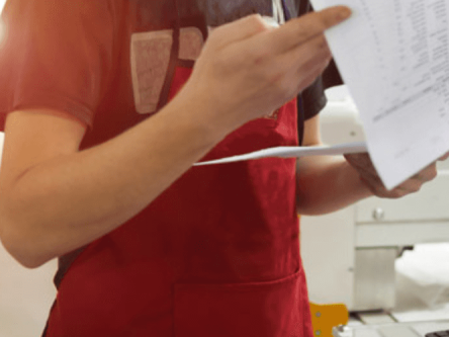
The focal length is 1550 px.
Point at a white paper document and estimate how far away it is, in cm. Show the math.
Location: (292, 153)
Edge pixels: (193, 165), (365, 146)
Apparent size = sqrt((365 - 193)**2 + (165 - 146)**2) = 173 px
Actual size ~ 18.5 cm
Depth = focal length * actual size / apparent size = 1550 * 18.5 / 173 = 165.8 cm
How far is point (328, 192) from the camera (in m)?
2.245
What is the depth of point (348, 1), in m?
1.560
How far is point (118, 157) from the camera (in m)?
1.661
